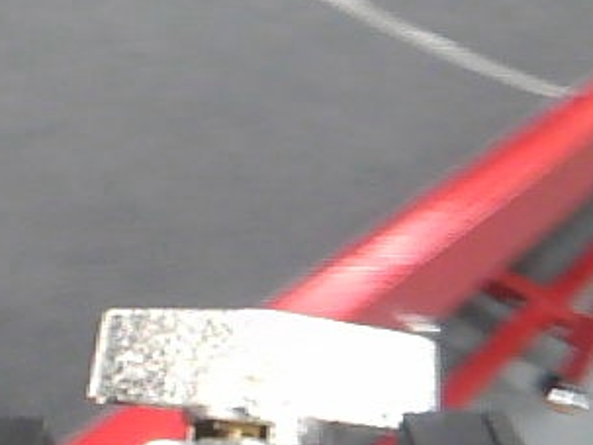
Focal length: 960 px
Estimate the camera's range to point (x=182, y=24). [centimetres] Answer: The camera is 75.8 centimetres from point (x=182, y=24).
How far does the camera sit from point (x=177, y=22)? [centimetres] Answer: The depth is 75.9 centimetres.
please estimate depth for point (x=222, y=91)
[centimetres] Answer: I'd say 68.5 centimetres.
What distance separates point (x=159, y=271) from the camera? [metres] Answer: 0.517 metres.
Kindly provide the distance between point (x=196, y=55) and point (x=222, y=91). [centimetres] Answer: Estimated: 5.2 centimetres.
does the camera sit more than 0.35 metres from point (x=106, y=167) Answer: Yes.
